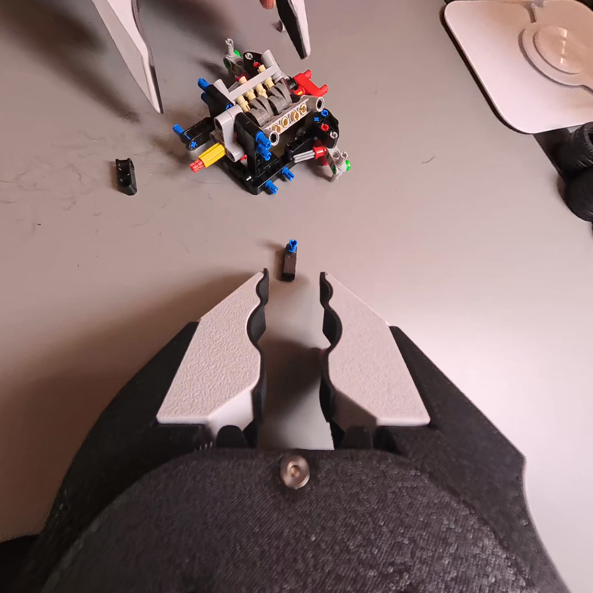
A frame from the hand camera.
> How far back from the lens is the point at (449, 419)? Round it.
In camera coordinates, the point at (449, 419) has a depth of 6 cm.
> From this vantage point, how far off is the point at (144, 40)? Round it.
The point at (144, 40) sits 13 cm from the camera.
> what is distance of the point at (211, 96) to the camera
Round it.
The depth at the point at (211, 96) is 14 cm.
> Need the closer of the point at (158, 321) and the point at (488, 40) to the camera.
In the depth comparison of the point at (158, 321) and the point at (488, 40), the closer one is the point at (158, 321).
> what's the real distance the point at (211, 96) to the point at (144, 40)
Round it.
The point at (211, 96) and the point at (144, 40) are 4 cm apart.
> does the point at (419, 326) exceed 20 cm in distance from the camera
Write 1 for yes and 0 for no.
0
